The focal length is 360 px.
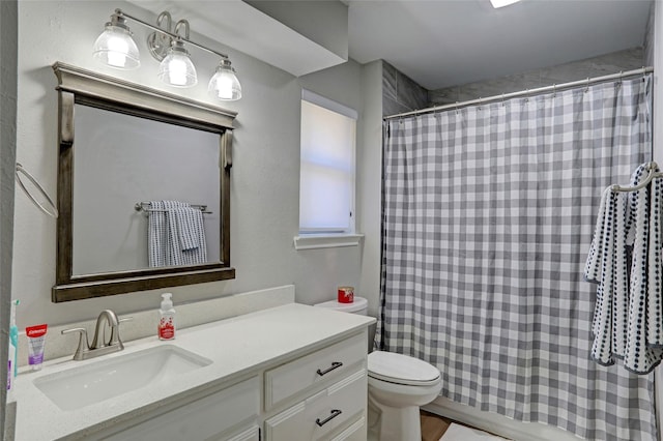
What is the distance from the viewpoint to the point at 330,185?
98.8 inches

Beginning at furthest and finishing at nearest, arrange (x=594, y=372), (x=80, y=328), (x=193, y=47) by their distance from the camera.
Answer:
(x=594, y=372)
(x=193, y=47)
(x=80, y=328)

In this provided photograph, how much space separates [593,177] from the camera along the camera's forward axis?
1934mm

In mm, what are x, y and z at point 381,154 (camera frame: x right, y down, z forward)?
(378, -495, 2699)

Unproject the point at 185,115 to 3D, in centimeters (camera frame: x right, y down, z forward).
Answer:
(-64, -46, 158)

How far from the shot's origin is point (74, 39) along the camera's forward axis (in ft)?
4.17

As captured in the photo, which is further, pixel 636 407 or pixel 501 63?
pixel 501 63

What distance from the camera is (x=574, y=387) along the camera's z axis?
6.49ft

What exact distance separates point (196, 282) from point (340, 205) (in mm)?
1252

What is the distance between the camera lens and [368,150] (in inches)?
108

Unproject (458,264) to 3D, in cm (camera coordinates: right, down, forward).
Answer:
(83, 29, 235)

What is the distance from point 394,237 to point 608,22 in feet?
5.99

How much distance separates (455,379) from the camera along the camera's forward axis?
7.74ft

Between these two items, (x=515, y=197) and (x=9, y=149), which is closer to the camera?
(x=9, y=149)

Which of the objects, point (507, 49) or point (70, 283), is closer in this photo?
point (70, 283)

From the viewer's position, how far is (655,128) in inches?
67.1

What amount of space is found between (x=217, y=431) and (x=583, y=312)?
6.29 feet

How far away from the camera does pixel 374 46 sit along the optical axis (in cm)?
243

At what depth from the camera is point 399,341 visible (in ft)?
8.48

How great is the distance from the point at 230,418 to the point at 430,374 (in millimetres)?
1220

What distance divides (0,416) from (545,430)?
2561mm

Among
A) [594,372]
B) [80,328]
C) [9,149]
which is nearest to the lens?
[9,149]

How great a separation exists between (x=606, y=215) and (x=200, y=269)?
1.75 meters
